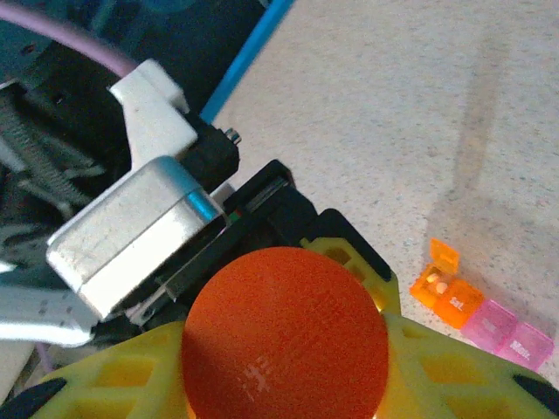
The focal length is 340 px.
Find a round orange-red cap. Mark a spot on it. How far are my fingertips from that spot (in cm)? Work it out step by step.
Where the fingertips would meet: at (285, 339), depth ≈ 9.3 cm
Round orange-red cap: at (286, 340), depth ≈ 7.7 cm
Forward = object depth − fingertip depth = 7.7 − 9.3 = -1.6 cm
Right of the fingertips ≈ 0.0 cm
Down from the fingertips ≈ -0.6 cm
Straight-line distance = √(forward² + right² + down²) = √((-1.6)² + 0.0² + (-0.6)²) = 1.7 cm
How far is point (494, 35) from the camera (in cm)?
38.6
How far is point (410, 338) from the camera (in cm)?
7.9
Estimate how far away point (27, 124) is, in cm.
13.2
